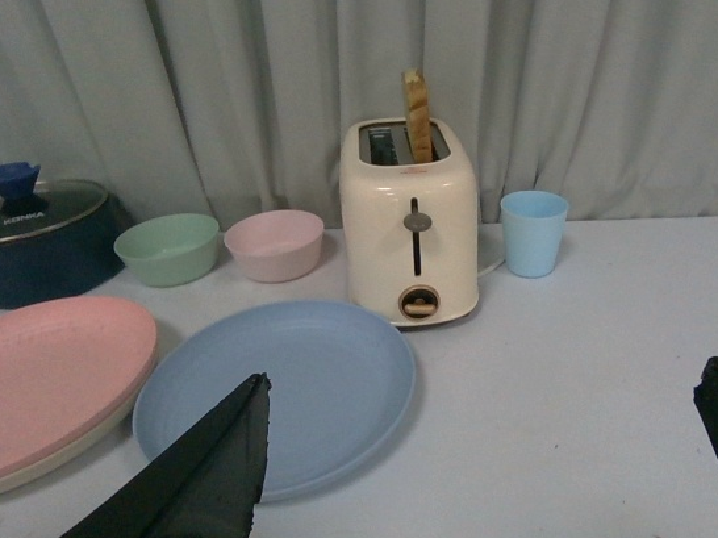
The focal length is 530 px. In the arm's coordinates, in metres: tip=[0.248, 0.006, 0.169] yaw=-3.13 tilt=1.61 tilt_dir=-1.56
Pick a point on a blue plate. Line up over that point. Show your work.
Blue plate: pixel (282, 391)
Where the gripper would land: below the picture
Error right in the picture ~ -0.138 m
Error up in the picture ~ 0.277 m
Picture right, in the arm's axes = (cos(yaw), sin(yaw)) = (cos(-3.13), sin(-3.13)) = (-1.000, -0.012)
Picture up, in the arm's axes = (-sin(yaw), cos(yaw)) = (0.012, -1.000)
Move = error right * picture right + error up * picture up = -0.138 * (-1.000, -0.012) + 0.277 * (0.012, -1.000) = (0.141, -0.275) m
Target = tip + move = (0.248, 0.006) + (0.141, -0.275) = (0.389, -0.269) m
Distance to move = sqrt(0.141**2 + (-0.275)**2) = 0.309 m
Already lined up (within 0.02 m)? 0.309 >= 0.02, so no
